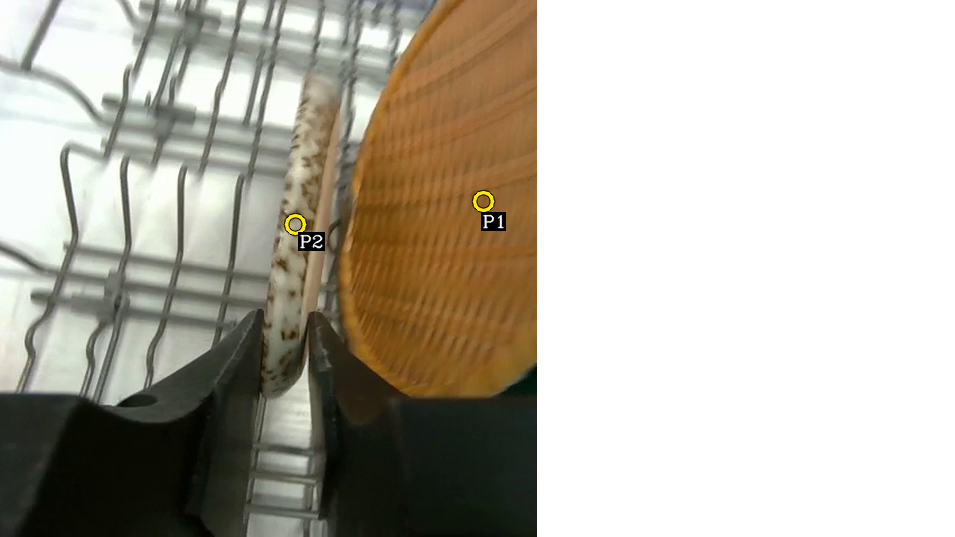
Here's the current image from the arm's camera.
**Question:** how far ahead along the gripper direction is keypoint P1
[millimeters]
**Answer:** 39 mm

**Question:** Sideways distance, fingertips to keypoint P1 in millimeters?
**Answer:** 70 mm to the right

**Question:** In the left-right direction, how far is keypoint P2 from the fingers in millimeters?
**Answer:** 4 mm to the right

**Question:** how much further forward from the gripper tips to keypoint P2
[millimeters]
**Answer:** 15 mm

